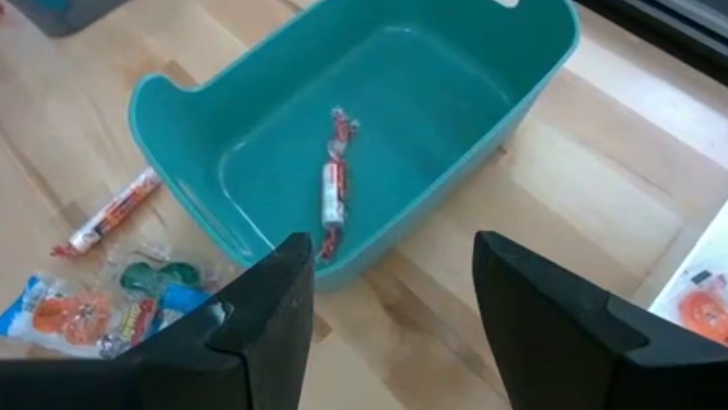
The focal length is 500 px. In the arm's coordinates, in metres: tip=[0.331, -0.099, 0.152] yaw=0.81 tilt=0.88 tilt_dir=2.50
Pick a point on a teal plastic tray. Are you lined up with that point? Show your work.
Teal plastic tray: at (408, 50)
Going straight down, the gripper lands at: (427, 363)
Gap right in the picture ~ 0.000 m
Gap up in the picture ~ 0.196 m
Picture right, in the arm's axes = (cos(yaw), sin(yaw)) = (cos(0.81), sin(0.81)) = (0.689, 0.724)
Picture up, in the arm's axes = (-sin(yaw), cos(yaw)) = (-0.724, 0.689)
Move = gap right * picture right + gap up * picture up = 0.000 * (0.689, 0.724) + 0.196 * (-0.724, 0.689) = (-0.142, 0.135) m
Target = tip + move = (0.331, -0.099) + (-0.142, 0.135) = (0.189, 0.036) m
Length of the move = sqrt((-0.142)**2 + 0.135**2) = 0.196 m
Lined up (within 0.02 m)? 0.196 >= 0.02, so no
